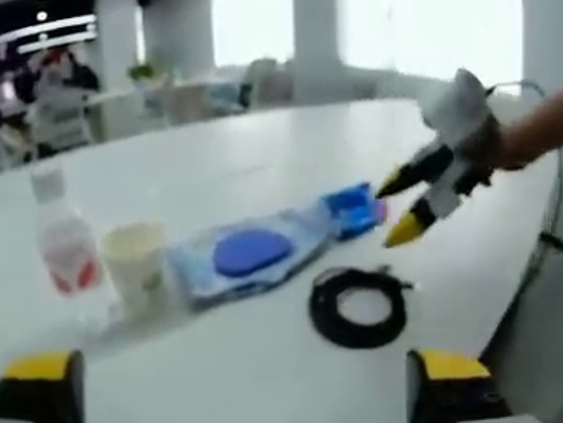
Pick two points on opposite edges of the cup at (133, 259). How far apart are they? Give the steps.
Actual span ≈ 9.7 cm
Edges: (133, 224), (133, 313)
Span in the image = 313 − 224 = 89 px
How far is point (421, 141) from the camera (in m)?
0.95
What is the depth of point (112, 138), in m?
2.93
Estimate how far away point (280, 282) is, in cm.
37.8
